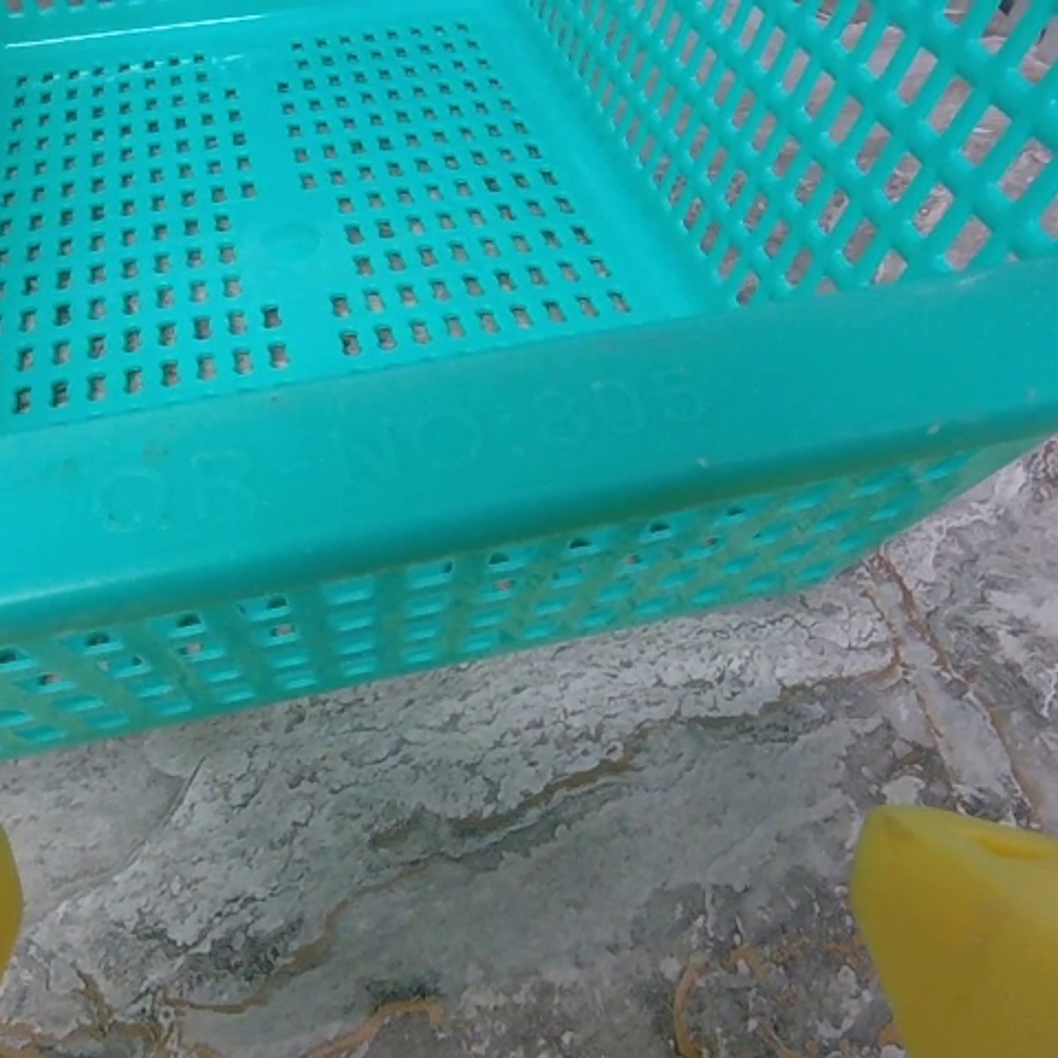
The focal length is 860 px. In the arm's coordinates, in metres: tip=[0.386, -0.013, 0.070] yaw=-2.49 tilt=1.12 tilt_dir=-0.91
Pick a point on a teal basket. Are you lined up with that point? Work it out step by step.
Teal basket: pixel (382, 488)
Going straight down, the gripper lands at: (440, 970)
Error right in the image: about -0.004 m
Error up in the image: about 0.022 m
Image right, in the arm's axes = (cos(yaw), sin(yaw)) = (cos(-2.49), sin(-2.49)) = (-0.795, -0.606)
Image up, in the arm's axes = (-sin(yaw), cos(yaw)) = (0.606, -0.795)
Move = error right * image right + error up * image up = -0.004 * (-0.795, -0.606) + 0.022 * (0.606, -0.795) = (0.017, -0.015) m
New position = tip + move = (0.386, -0.013) + (0.017, -0.015) = (0.403, -0.028) m
Length of the move = sqrt(0.017^2 + (-0.015)^2) = 0.023 m
Lined up (within 0.02 m)? 0.023 >= 0.02, so no
